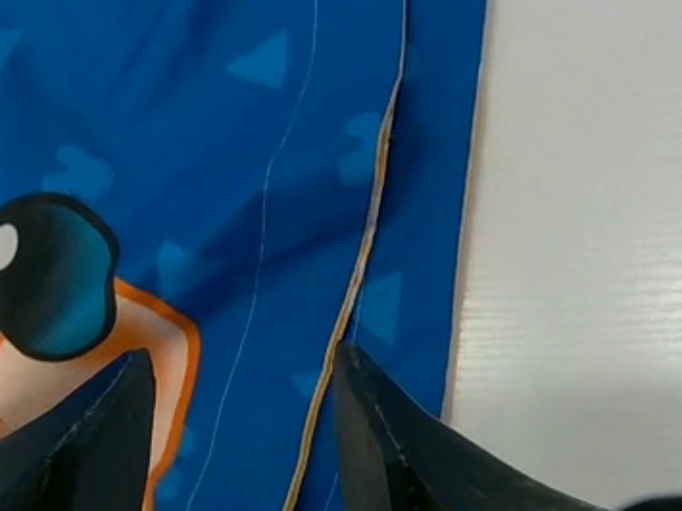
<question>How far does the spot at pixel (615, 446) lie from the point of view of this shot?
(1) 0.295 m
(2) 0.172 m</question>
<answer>1</answer>
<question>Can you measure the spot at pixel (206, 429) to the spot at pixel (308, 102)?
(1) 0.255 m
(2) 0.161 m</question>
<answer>2</answer>
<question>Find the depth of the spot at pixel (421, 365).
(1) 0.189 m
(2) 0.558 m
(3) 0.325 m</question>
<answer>3</answer>
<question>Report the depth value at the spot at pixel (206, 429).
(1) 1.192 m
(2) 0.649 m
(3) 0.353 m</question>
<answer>3</answer>
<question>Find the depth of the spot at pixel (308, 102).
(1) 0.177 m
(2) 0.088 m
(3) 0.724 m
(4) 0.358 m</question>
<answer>4</answer>
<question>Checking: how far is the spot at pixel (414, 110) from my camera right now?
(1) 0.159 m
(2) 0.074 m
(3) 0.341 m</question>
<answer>3</answer>
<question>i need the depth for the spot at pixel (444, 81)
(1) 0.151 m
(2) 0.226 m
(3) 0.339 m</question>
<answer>3</answer>
